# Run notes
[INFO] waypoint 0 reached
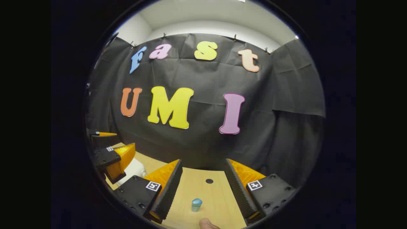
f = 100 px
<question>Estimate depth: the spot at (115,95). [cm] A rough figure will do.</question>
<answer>About 79 cm from the camera.</answer>
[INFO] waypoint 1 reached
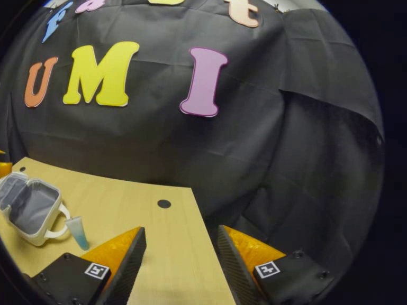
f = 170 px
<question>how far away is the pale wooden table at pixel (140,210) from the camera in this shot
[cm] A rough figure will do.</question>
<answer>About 58 cm.</answer>
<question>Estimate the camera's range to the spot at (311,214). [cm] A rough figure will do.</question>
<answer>66 cm.</answer>
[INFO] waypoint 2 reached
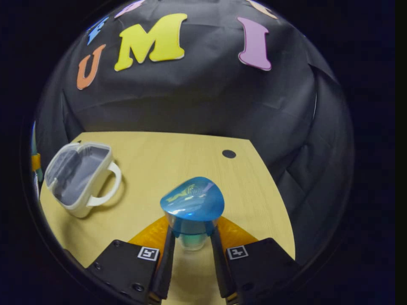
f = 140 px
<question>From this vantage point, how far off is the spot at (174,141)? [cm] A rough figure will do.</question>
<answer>57 cm, roughly.</answer>
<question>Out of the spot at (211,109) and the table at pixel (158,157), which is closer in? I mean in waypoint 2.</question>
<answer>Looks like the table at pixel (158,157).</answer>
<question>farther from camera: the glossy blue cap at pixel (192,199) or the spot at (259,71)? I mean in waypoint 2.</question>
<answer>the spot at (259,71)</answer>
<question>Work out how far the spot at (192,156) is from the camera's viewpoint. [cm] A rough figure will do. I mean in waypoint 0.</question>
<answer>Approximately 77 cm.</answer>
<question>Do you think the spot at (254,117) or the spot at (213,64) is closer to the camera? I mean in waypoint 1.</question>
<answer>The spot at (213,64), I think.</answer>
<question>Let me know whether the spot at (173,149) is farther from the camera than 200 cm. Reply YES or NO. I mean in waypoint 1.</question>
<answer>NO</answer>
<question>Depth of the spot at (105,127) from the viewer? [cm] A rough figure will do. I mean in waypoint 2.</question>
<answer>Depth: 60 cm.</answer>
